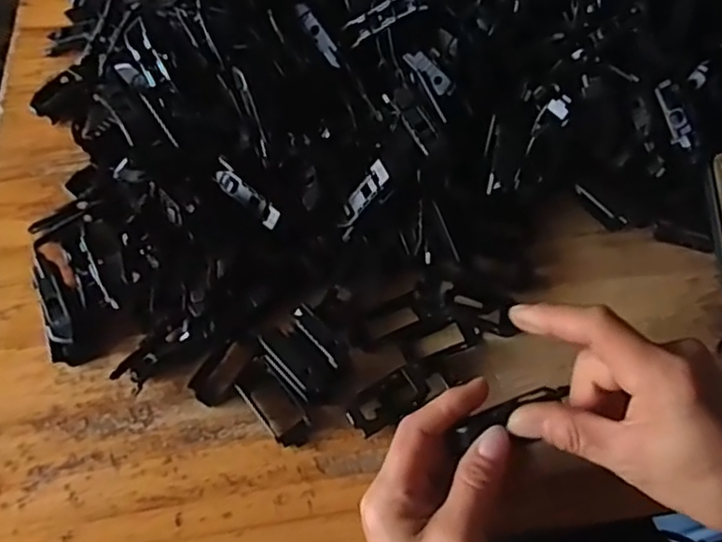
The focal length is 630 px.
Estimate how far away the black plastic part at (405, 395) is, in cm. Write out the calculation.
Opposite edges: (352, 425), (441, 366)
True span ≈ 6.1 cm
Span in pixels = √((441 − 352)² + (425 − 366)²) = 107 px
Depth = focal length × true span / span in pixels = 630 × 6.1 / 107 = 35.9 cm
